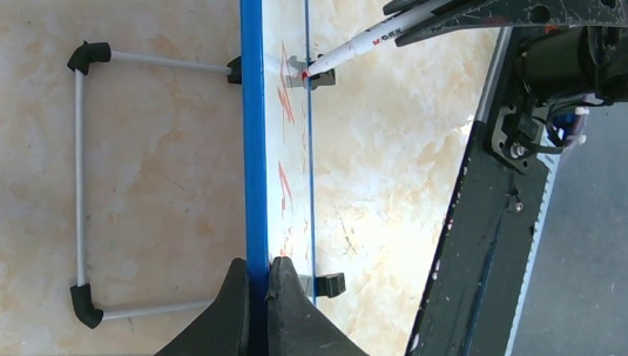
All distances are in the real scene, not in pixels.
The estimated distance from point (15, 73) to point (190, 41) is 106 mm.
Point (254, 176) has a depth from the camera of 132 mm.
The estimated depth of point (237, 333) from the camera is 88 mm.
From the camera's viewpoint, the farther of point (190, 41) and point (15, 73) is point (190, 41).
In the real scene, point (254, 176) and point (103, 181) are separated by 184 mm, point to point.
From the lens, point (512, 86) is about 503 mm away.
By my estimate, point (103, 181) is 283 mm from the camera.
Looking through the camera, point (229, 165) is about 333 mm away.
